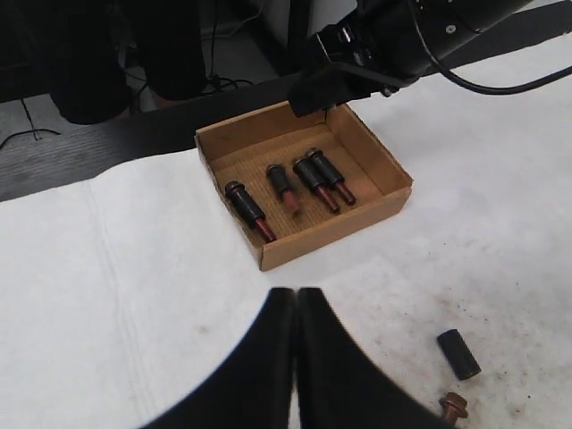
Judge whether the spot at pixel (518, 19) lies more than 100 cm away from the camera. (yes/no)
no

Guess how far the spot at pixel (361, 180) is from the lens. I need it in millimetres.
453 mm

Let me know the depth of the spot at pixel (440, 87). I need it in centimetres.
55.5 cm

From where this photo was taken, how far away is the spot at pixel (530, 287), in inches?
15.2 in

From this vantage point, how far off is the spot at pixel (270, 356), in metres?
0.081 m

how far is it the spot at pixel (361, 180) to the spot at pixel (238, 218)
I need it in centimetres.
13.4 cm

